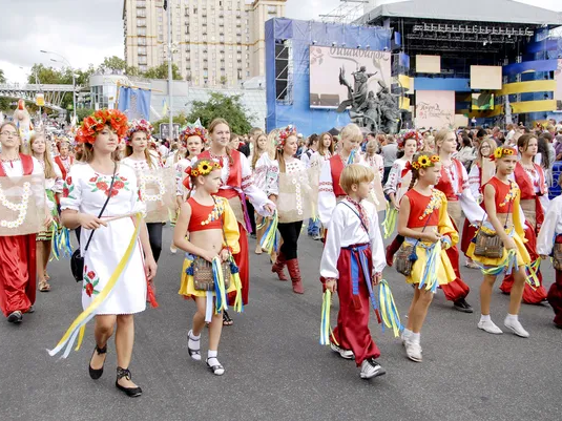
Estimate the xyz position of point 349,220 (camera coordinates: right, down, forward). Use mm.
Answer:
(506, 78, 4177)

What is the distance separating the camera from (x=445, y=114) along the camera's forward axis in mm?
51314

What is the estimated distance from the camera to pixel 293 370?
431 cm

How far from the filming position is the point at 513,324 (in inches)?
203

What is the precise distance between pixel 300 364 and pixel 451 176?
3.08 metres

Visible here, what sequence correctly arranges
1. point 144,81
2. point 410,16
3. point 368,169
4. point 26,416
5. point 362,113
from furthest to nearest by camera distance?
point 144,81, point 410,16, point 362,113, point 368,169, point 26,416

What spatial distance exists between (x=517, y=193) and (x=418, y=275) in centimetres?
161

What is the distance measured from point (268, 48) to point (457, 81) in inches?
823

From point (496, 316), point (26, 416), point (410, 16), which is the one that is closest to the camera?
point (26, 416)

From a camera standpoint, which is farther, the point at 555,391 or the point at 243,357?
the point at 243,357

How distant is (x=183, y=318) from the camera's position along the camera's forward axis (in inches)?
224

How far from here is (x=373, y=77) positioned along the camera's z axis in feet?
142

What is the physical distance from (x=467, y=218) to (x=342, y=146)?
4.98ft

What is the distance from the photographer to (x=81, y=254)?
3.80 meters

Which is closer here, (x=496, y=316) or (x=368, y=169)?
(x=368, y=169)

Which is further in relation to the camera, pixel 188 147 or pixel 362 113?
pixel 362 113

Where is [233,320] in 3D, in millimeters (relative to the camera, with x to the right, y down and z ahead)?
(-475, 1108, 5644)

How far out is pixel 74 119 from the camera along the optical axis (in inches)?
456

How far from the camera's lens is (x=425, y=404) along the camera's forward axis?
3690mm

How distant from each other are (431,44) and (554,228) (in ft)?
159

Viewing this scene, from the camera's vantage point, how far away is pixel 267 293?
22.0ft

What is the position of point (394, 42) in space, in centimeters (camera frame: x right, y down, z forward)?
(913, -1353, 4538)

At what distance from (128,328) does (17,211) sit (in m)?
2.51
